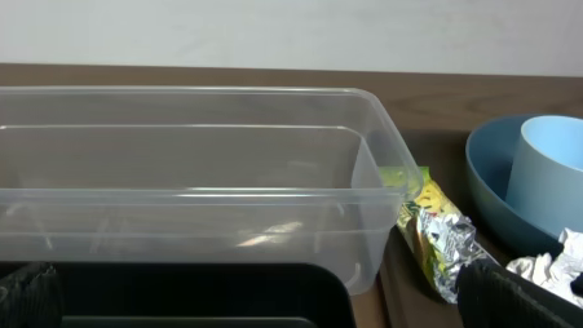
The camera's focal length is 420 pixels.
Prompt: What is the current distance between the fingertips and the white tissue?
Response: 22.6 cm

